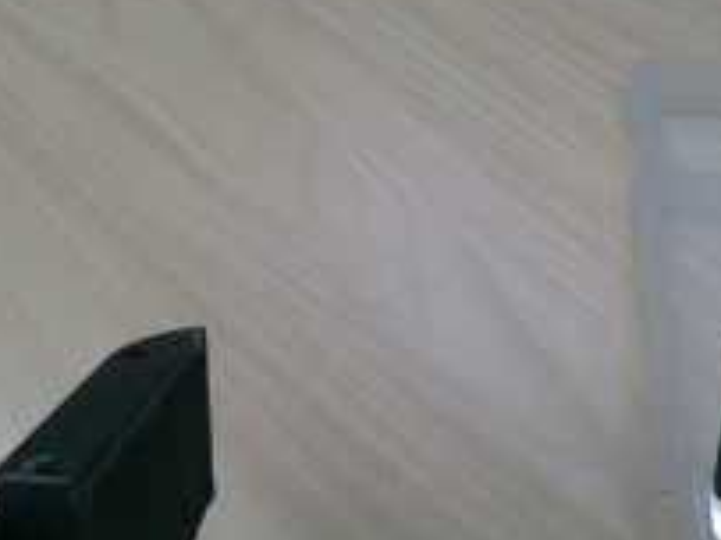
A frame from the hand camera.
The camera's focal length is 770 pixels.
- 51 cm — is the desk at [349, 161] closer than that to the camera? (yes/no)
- yes
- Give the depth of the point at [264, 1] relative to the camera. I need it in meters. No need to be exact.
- I'd say 0.26 m.
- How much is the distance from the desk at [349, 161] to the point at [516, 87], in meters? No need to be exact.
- Approximately 0.06 m.
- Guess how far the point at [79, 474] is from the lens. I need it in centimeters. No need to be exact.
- About 7 cm.
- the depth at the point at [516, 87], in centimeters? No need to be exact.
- Depth: 24 cm.
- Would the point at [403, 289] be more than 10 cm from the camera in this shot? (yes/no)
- yes
